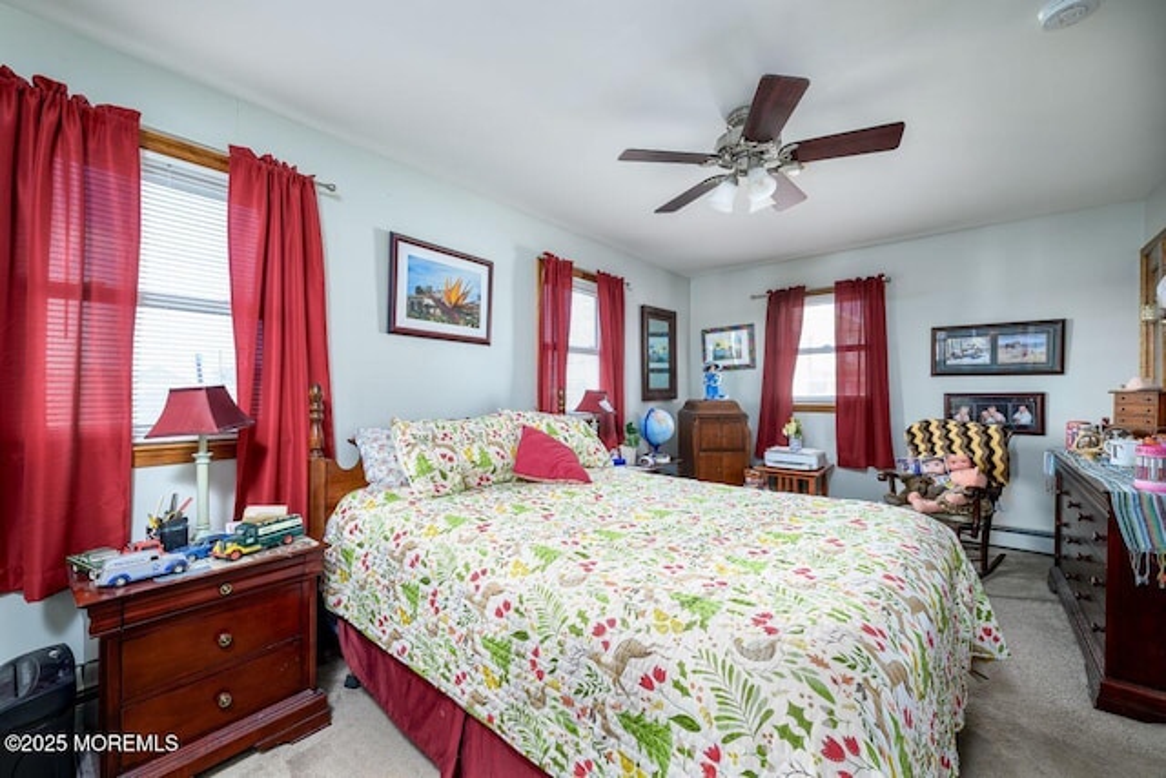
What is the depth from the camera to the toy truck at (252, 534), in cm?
181.4
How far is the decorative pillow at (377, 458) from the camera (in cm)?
234.0
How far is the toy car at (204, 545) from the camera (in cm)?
170.6
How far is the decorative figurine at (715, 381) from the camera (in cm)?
462.5
